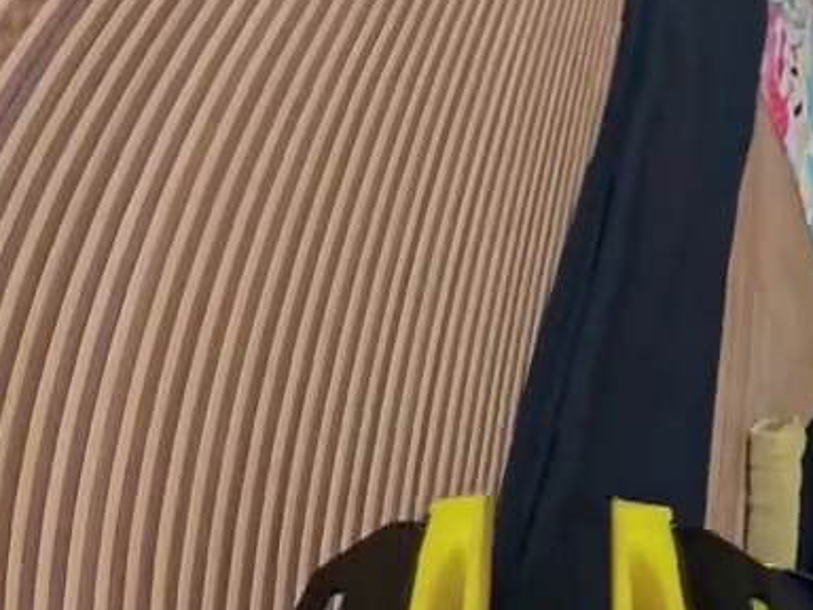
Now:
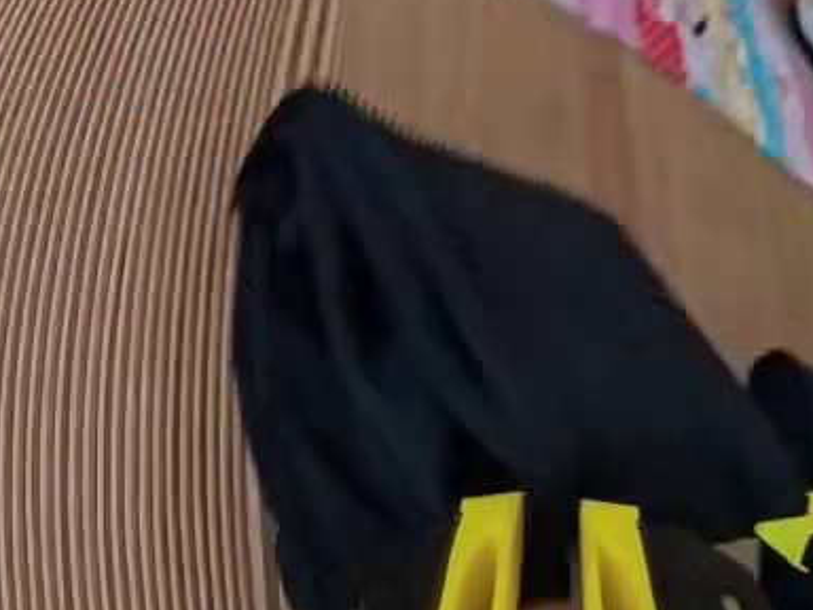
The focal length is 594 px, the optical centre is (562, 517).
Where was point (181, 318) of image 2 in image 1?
[522, 188]
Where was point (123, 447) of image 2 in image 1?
[450, 298]
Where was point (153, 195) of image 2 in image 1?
[525, 48]
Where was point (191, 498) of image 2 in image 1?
[491, 388]
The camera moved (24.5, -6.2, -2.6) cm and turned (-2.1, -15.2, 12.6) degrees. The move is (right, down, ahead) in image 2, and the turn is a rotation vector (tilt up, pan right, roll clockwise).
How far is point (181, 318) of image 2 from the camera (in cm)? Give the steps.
Same point in image 1: (522, 188)
Lens distortion: too large to triangulate
Depth ≈ 30.4 cm
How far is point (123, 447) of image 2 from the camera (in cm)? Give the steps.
Same point in image 1: (450, 298)
Lens distortion: too large to triangulate
Depth ≈ 28.3 cm
